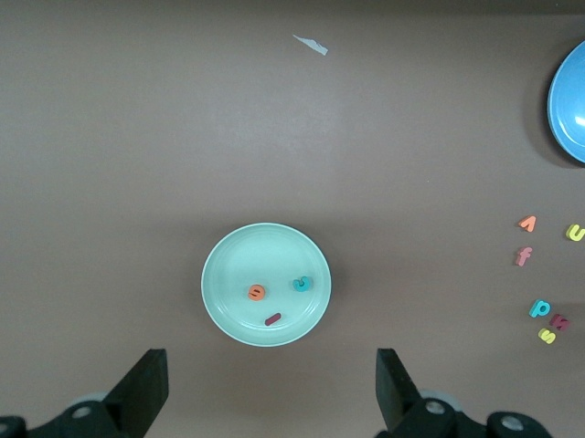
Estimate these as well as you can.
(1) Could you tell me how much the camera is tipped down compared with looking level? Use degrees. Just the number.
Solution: 81
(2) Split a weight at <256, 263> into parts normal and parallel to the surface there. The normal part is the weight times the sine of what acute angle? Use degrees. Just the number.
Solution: 89
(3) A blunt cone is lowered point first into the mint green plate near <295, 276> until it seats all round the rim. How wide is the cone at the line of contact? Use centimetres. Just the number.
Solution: 18.6
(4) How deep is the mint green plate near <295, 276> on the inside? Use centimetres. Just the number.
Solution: 2.1
